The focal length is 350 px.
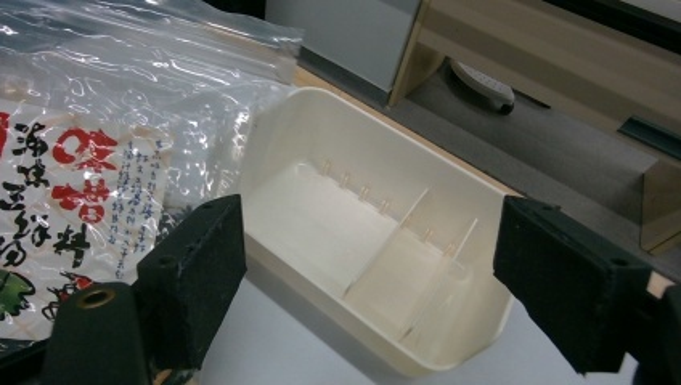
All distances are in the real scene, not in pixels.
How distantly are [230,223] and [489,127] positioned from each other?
1.74 metres

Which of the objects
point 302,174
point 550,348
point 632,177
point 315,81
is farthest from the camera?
point 632,177

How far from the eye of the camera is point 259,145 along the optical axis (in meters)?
0.31

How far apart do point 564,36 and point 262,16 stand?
1.15 m

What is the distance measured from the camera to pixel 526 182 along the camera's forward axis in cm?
141.6

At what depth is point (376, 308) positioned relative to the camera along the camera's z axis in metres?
0.29

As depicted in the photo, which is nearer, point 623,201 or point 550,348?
point 550,348

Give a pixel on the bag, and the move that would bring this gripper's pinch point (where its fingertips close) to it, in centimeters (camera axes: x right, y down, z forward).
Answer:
[103,161], offset (-13.4, -2.3, 7.1)

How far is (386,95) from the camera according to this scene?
1571 millimetres

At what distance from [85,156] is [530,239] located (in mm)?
207

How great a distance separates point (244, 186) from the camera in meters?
0.32

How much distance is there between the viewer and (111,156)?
18.4cm

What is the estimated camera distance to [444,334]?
0.927 feet

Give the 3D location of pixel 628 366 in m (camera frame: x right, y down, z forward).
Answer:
(0.246, 0.149, 0.296)

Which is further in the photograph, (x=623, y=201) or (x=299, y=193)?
(x=623, y=201)

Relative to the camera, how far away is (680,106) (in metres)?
1.02

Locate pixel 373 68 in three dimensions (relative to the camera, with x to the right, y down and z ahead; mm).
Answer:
(146, -543, 1523)

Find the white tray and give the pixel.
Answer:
(322,100)

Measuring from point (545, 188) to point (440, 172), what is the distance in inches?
52.92
